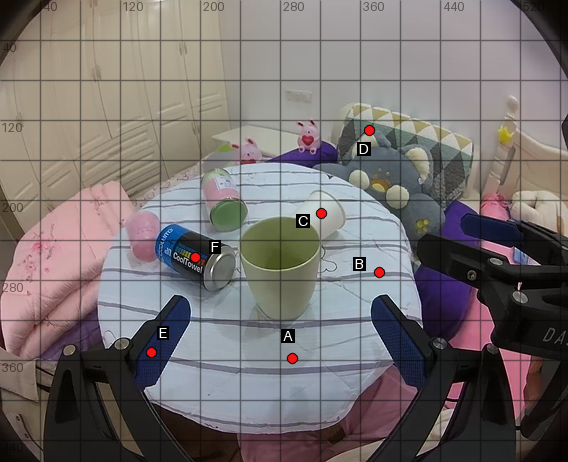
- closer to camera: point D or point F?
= point F
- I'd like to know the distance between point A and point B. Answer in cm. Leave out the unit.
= 16.8
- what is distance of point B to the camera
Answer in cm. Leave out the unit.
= 28.4
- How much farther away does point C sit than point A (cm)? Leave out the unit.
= 8.8
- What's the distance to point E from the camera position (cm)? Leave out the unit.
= 6.7
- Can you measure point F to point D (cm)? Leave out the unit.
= 94.5
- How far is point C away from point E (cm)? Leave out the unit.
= 26.2
